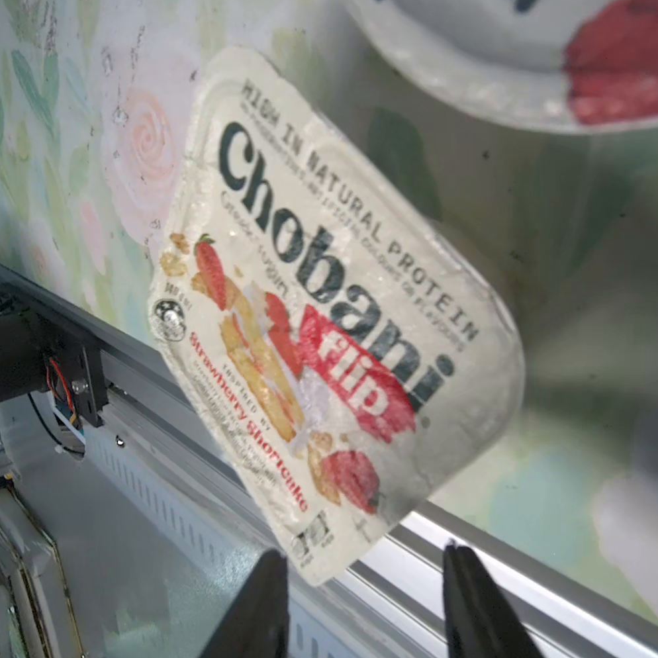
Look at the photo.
Q: Which of the strawberry Chobani Flip or the round Chobani cup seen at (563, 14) could the wrist camera touch with a shorter straight move?
A: The round Chobani cup.
Q: If the strawberry Chobani Flip were nudged slightly to the left from the camera's view, would the strawberry Chobani Flip and the round Chobani cup end up closer together or further apart?
A: Further apart.
Q: Suppose the strawberry Chobani Flip slid a tiny bit left within the picture. Would its on-screen distance from the round Chobani cup grow?
A: Yes.
Q: If y increases upward from the bottom of the image, is the y of the round Chobani cup minus the y of the strawberry Chobani Flip negative or positive?
A: Positive.
Q: A helper must lay a rope straight from the camera to one object. Which requires the longest rope, the strawberry Chobani Flip or the round Chobani cup?
A: The strawberry Chobani Flip.
